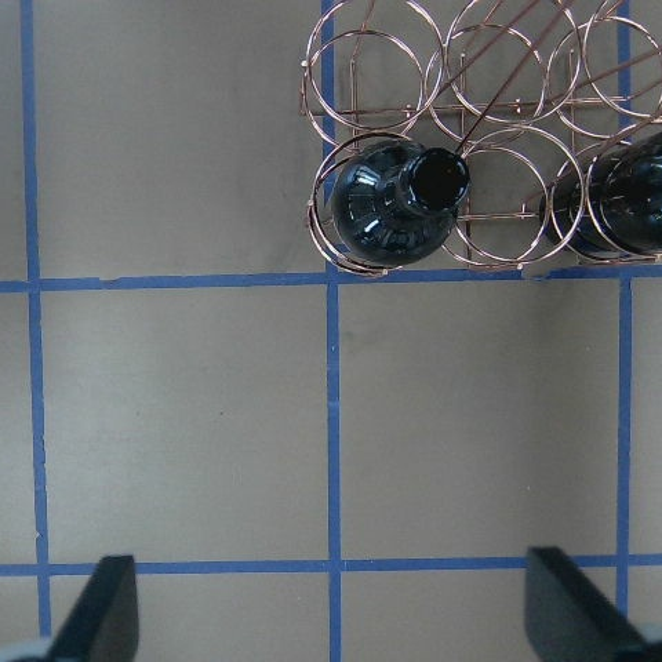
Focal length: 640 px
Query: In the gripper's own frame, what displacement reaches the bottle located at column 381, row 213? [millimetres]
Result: It's 41mm right, 104mm up and 185mm forward in the gripper's frame.
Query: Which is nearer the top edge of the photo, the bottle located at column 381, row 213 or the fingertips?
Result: The bottle located at column 381, row 213 is nearer the top of the photo than the fingertips.
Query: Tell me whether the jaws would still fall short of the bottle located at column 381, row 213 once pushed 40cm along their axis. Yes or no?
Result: no
